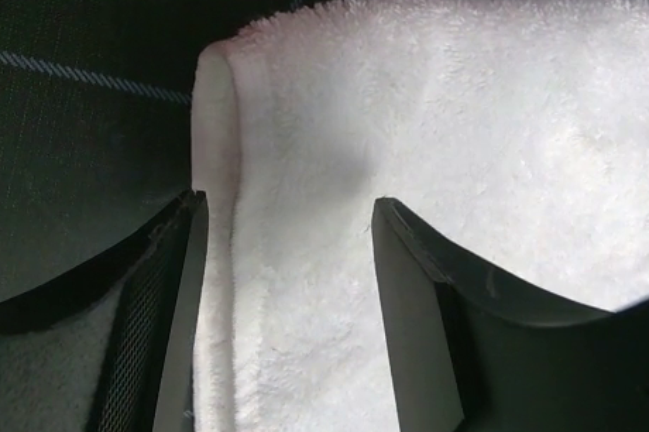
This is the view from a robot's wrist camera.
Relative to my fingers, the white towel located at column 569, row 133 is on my right.
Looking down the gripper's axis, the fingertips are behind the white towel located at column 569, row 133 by 4 centimeters.
